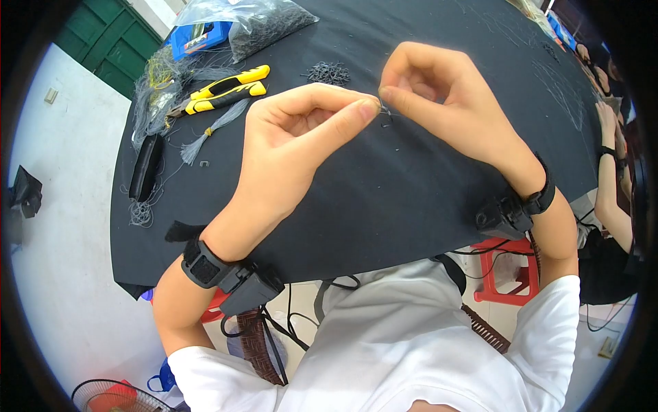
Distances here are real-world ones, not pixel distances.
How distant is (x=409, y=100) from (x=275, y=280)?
179mm

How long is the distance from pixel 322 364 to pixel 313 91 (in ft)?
0.853

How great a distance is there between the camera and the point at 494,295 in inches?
26.14

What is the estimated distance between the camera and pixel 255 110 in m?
0.121

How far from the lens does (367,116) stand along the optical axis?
0.115 metres

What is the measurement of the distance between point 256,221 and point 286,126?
0.067 m

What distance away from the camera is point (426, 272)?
319 mm

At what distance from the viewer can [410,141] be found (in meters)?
0.201

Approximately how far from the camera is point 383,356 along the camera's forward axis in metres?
0.177

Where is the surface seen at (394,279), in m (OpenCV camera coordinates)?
(0.104, 0.115, 0.307)

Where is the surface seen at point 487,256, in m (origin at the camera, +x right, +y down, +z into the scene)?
(0.693, 0.216, 0.700)

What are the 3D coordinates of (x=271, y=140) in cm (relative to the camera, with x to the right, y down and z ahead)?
(-3.5, -4.1, 12.2)

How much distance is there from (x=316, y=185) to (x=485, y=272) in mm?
938

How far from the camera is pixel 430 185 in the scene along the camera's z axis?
190 millimetres

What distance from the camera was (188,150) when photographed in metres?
0.237

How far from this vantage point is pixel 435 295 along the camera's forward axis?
300 millimetres

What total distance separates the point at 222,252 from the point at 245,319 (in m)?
0.195

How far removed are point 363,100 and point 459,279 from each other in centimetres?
38.3
